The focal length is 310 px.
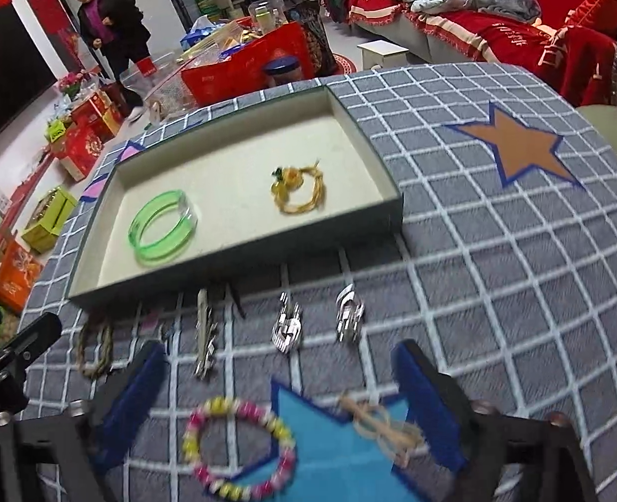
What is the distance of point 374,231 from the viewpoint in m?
0.215

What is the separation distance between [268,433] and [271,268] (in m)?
0.116

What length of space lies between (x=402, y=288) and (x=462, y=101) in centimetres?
27.6

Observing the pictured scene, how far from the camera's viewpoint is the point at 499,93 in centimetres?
31.8

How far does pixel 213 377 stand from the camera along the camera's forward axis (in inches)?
7.14

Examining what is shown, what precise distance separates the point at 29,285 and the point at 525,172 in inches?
72.74

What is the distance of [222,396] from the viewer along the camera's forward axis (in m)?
0.172

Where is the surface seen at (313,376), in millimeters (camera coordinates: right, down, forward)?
(4, 74, 171)

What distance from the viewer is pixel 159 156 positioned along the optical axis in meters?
0.341

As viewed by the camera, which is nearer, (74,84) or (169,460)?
(169,460)

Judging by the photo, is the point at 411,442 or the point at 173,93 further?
the point at 173,93

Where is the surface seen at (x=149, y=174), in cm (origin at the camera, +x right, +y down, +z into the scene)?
(-20.1, -10.0, 34.8)

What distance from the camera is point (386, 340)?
0.175 metres

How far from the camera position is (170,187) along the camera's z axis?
320mm

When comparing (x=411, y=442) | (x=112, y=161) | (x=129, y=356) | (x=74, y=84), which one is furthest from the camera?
(x=74, y=84)

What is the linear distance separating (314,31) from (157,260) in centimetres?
86.8

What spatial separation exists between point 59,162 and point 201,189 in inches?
87.41

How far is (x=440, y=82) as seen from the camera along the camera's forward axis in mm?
352

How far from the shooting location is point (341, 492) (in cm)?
12.6

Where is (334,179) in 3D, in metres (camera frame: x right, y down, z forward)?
(0.024, -0.062, 0.265)

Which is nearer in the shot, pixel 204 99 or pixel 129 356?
pixel 129 356

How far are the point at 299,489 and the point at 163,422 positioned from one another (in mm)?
100

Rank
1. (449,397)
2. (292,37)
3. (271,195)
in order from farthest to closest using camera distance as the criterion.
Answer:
(292,37) → (271,195) → (449,397)
